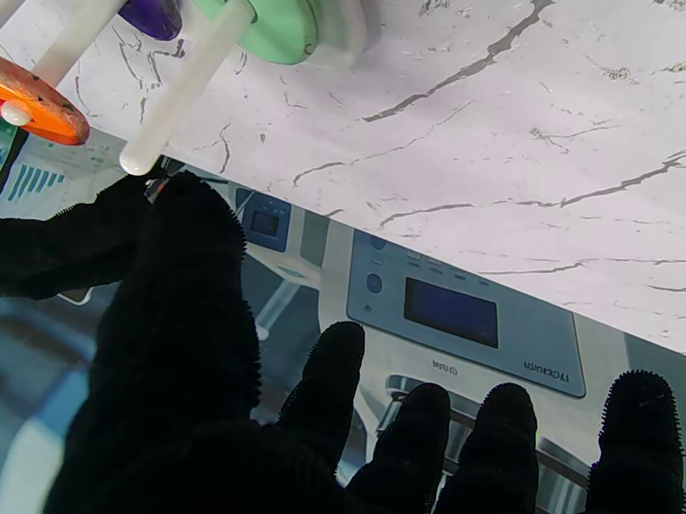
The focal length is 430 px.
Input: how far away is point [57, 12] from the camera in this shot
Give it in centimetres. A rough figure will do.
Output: about 32 centimetres
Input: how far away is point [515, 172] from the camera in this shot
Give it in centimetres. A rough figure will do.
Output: about 21 centimetres
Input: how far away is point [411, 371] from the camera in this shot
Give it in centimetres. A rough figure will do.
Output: about 53 centimetres
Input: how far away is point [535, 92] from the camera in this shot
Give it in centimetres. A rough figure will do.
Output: about 16 centimetres
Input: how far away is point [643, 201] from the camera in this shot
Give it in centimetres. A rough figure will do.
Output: about 18 centimetres
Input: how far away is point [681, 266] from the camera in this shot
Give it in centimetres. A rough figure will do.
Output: about 20 centimetres
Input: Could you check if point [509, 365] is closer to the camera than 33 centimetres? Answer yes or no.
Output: no
